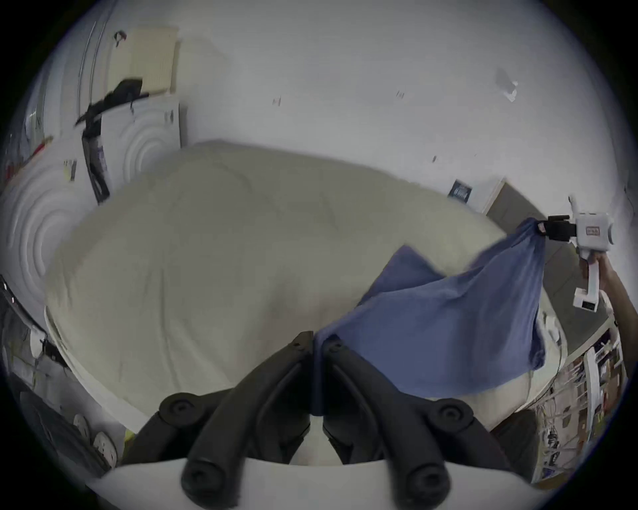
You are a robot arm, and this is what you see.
<question>What is the Euclidean distance between the spot at pixel 309,293 and the spot at pixel 153,223 (centimetres)? Digits only.</question>
<answer>42.8</answer>
<question>What's the depth to the spot at pixel 309,293 (centimetres)? Digits only.</question>
<answer>31.8</answer>
<question>Which is the closer of the two, the spot at pixel 305,322 or the spot at pixel 153,223?</question>
<answer>spot at pixel 305,322</answer>
